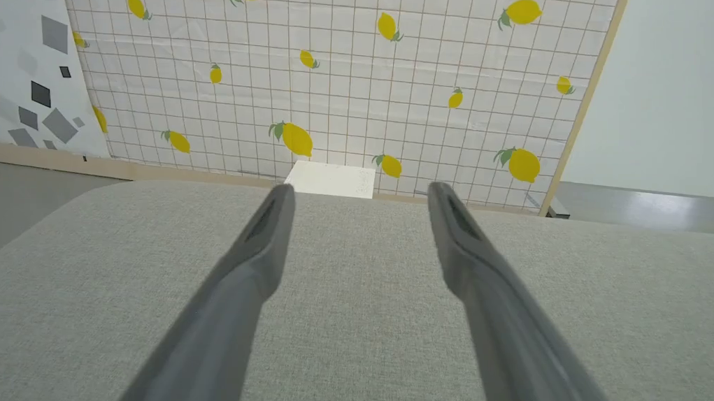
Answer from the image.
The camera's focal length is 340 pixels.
From the lens, pixel (229, 169) is about 98.7 cm away.
The range from the camera to pixel (617, 129) is 100.1 cm.
By my estimate, pixel (363, 99) is 83.5 cm from the camera.
Measured from the camera, the farther of pixel (594, 307) and pixel (491, 17) is pixel (491, 17).
The distance from the camera to pixel (40, 105) is 92.3 cm.
